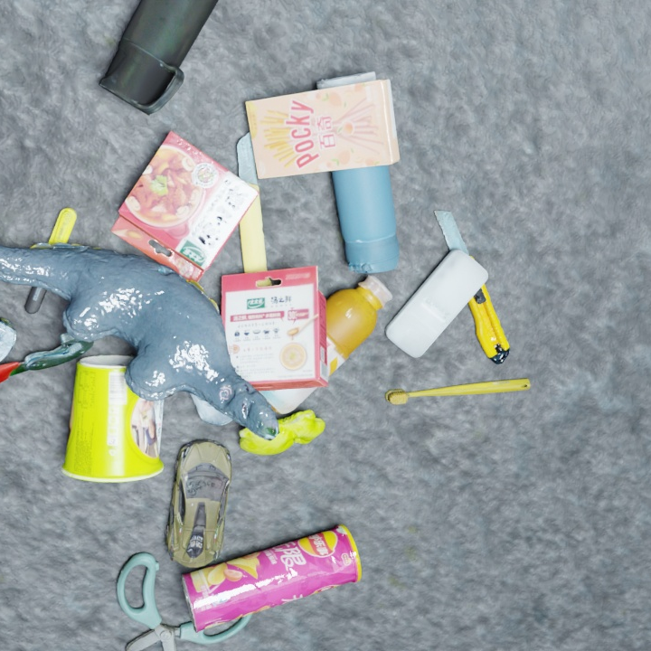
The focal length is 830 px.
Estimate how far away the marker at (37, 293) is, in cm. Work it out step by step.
Edges: (70, 208), (31, 314)
Real size across the view ≈ 12.2 cm
Size in pixels = √((70 - 31)² + (314 - 208)²) = 113 px
Distance = focal length · real size / size in pixels = 830 · 12.2 / 113 = 89.6 cm
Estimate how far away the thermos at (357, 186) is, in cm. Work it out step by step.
Edges: (344, 76), (375, 274)
Real size across the view ≈ 22.1 cm
Size in pixels = √((375 - 344)² + (274 - 76)²) = 200 px
Distance = focal length · real size / size in pixels = 830 · 22.1 / 200 = 91.7 cm
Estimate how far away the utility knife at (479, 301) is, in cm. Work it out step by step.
Edges: (440, 210), (502, 363)
Real size across the view ≈ 19.9 cm
Size in pixels = √((502 - 440)² + (363 - 210)²) = 165 px
Distance = focal length · real size / size in pixels = 830 · 19.9 / 165 = 100.1 cm
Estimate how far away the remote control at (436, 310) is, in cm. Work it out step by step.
Edges: (474, 258), (398, 348)
Real size across the view ≈ 13.9 cm
Size in pixels = √((474 - 398)² + (348 - 258)²) = 118 px
Distance = focal length · real size / size in pixels = 830 · 13.9 / 118 = 97.8 cm
